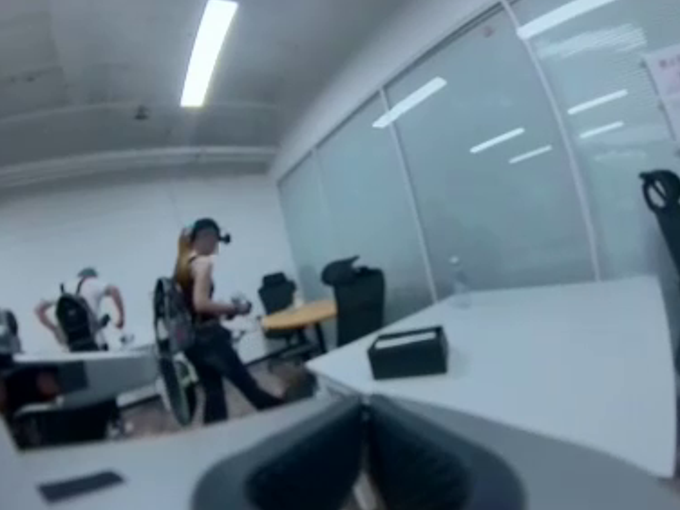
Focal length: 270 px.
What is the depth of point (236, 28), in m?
1.833
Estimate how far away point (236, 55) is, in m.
2.164
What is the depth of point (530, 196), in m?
1.350
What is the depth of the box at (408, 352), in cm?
70.7
